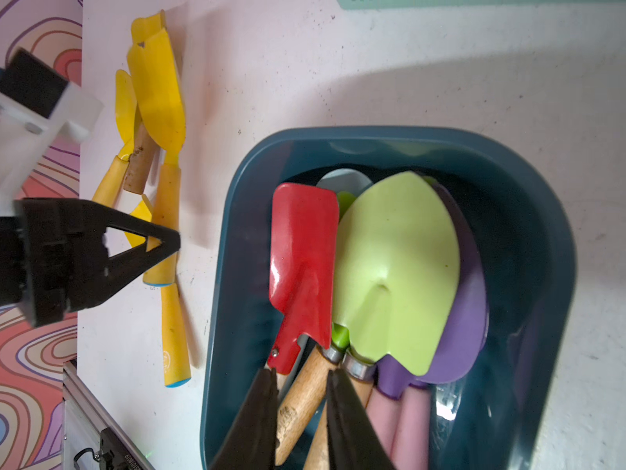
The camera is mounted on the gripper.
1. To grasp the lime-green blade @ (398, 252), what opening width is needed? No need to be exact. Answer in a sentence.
The true width of the lime-green blade @ (398, 252) is 7 centimeters.
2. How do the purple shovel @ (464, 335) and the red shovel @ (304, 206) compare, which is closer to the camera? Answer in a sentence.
Comparing how far the purple shovel @ (464, 335) and the red shovel @ (304, 206) are from the camera, the nearer is the purple shovel.
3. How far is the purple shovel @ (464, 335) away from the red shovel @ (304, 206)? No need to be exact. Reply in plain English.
Straight-line distance, the purple shovel @ (464, 335) to the red shovel @ (304, 206): 11 centimeters.
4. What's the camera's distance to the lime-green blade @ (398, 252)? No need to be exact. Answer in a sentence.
In this image, the depth of the lime-green blade @ (398, 252) is roughly 14 centimeters.
